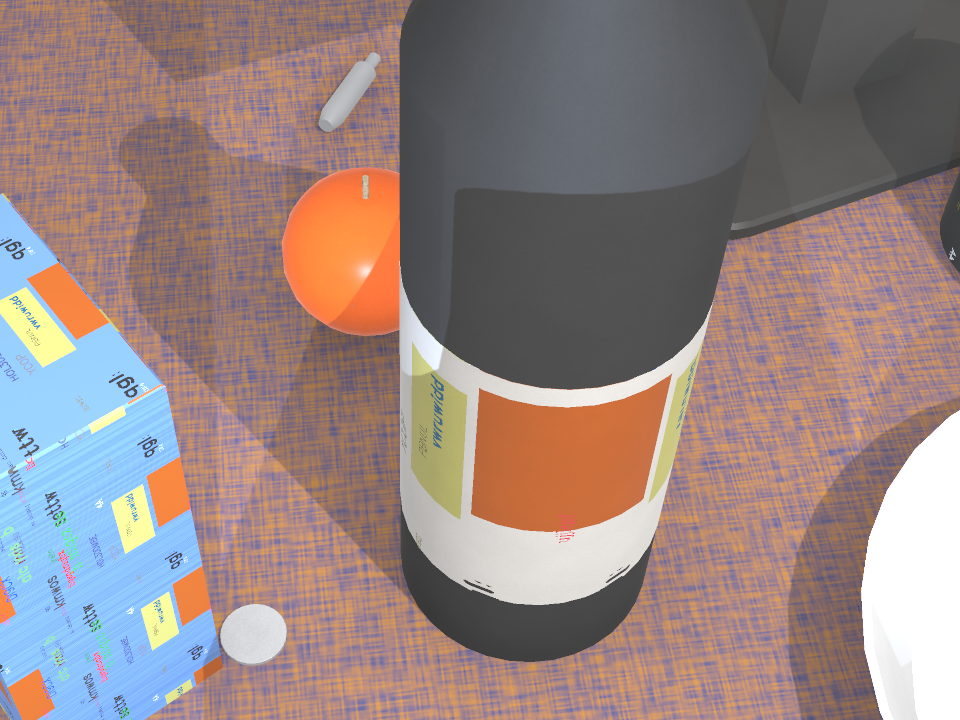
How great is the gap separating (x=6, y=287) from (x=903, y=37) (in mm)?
435

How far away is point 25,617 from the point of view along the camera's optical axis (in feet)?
1.365

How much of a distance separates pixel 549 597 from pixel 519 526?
0.143 feet

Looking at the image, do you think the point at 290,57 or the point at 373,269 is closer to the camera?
the point at 373,269

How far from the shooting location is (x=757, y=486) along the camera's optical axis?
568 millimetres

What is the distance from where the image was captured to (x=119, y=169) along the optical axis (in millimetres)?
655

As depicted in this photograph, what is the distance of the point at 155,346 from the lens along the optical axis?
1.959 feet

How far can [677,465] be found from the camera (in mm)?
572

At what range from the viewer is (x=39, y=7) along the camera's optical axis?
2.357 feet

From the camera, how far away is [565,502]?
441 millimetres

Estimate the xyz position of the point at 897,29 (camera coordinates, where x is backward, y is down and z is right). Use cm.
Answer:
(-67.3, -14.6, 18.4)

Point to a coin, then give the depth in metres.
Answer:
[253,634], 0.520 metres

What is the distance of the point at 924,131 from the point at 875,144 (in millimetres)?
25

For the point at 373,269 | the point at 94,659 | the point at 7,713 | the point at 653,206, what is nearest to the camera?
the point at 653,206

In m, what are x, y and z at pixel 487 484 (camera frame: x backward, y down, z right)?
(-0.440, 0.036, 0.002)

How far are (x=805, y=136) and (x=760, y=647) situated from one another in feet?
0.816

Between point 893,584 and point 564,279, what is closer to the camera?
point 564,279

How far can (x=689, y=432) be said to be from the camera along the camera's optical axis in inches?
22.90
